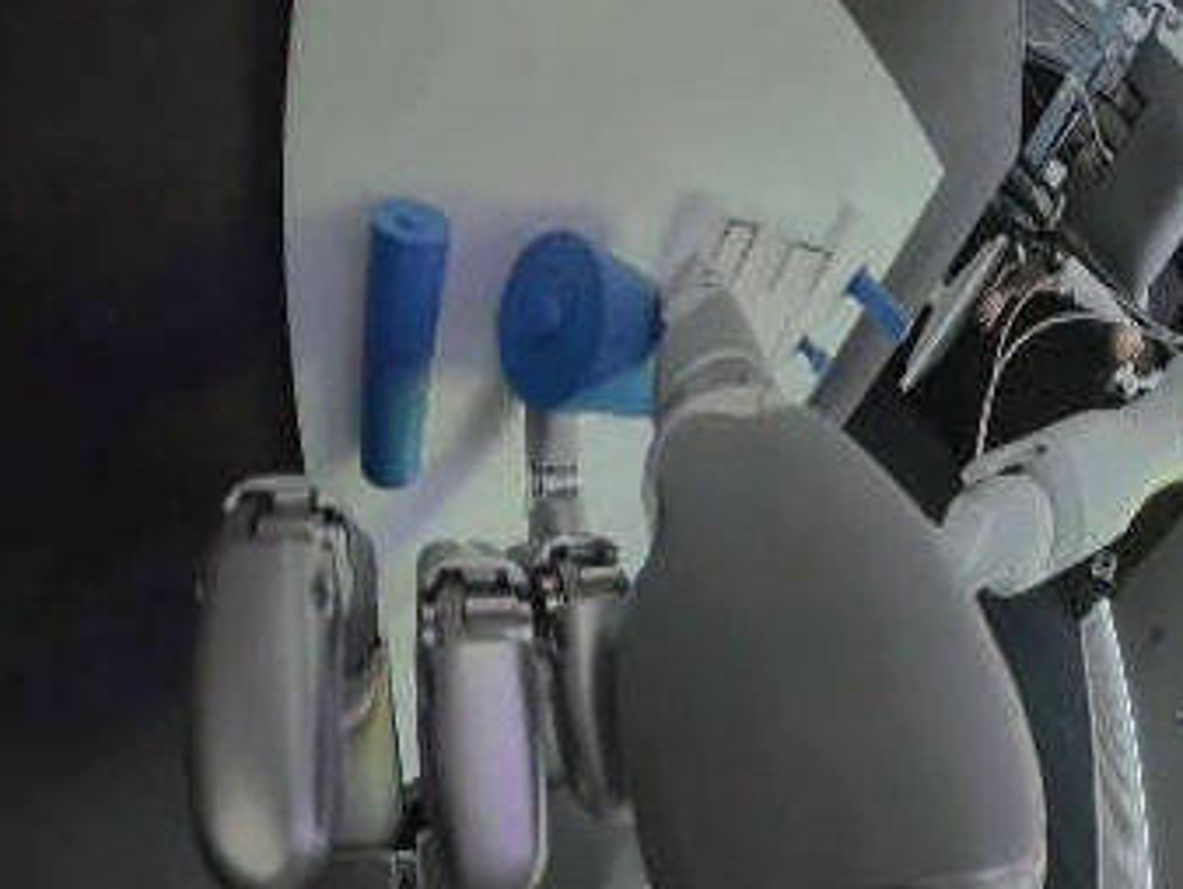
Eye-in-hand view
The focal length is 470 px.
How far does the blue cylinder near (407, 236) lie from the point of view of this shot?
That's 67 mm.
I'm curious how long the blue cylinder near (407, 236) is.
It's 48 mm long.
